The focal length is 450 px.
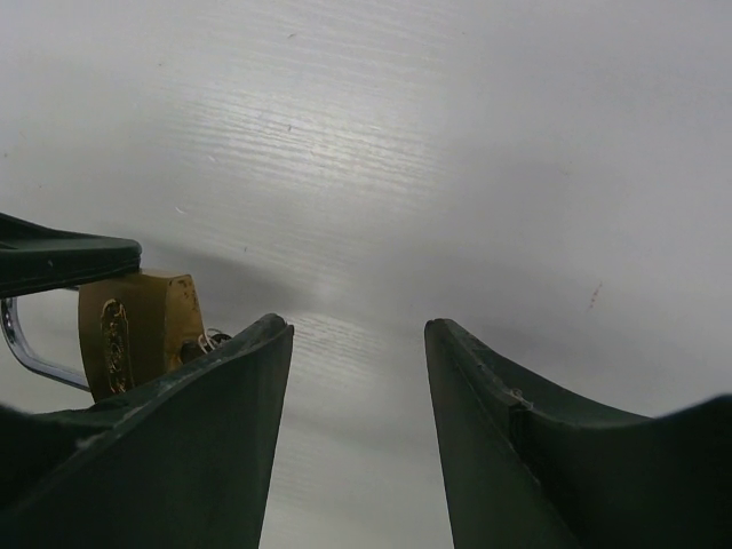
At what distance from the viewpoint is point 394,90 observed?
0.230 meters

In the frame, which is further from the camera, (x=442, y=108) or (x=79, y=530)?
(x=442, y=108)

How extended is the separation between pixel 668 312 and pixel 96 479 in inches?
10.29

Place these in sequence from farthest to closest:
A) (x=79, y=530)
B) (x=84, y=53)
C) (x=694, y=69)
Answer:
(x=84, y=53), (x=694, y=69), (x=79, y=530)

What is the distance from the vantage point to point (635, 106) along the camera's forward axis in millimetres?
222

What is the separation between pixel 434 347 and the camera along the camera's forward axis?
134 mm

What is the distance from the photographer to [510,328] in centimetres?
23.8

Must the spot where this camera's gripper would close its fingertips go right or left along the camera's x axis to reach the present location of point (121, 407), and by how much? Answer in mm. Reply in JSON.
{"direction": "left", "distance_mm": 36}

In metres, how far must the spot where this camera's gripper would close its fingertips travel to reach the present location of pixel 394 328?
0.096

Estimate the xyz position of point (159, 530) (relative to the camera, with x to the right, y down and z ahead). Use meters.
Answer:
(-0.029, 0.037, 0.064)

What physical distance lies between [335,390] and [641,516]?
0.707 ft

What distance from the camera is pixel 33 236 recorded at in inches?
5.61

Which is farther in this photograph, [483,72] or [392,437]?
[392,437]

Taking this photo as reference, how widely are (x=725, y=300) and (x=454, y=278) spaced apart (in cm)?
13.9

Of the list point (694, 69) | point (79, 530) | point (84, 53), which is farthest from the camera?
point (84, 53)

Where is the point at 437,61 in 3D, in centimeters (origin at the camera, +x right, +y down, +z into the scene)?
(3.8, -10.7, 22.7)

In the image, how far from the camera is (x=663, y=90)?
220 millimetres

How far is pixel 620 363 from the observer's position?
235mm

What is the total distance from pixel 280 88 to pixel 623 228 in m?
0.191

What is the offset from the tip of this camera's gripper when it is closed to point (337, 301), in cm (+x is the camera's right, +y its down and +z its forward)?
(-1.1, -0.2, 9.4)

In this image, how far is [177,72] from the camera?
0.237m

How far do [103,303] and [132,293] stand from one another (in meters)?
0.014

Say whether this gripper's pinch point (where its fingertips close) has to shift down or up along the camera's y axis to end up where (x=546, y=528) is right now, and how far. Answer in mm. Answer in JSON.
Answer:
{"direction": "down", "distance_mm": 17}

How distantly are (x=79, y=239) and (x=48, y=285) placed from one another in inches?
1.01

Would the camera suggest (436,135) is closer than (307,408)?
Yes

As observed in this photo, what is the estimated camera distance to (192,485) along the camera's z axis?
0.224 ft

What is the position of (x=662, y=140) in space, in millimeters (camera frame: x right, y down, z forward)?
(150, -66, 222)
